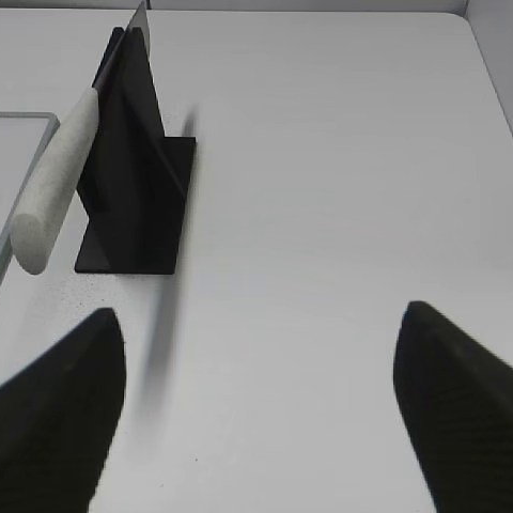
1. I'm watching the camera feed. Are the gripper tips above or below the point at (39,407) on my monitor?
above
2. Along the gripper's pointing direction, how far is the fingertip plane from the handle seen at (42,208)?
~14.4 cm
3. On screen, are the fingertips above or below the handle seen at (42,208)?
below
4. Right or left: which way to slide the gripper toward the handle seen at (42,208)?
left
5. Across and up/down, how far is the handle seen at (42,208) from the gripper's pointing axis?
left: 10.6 cm; down: 2.1 cm
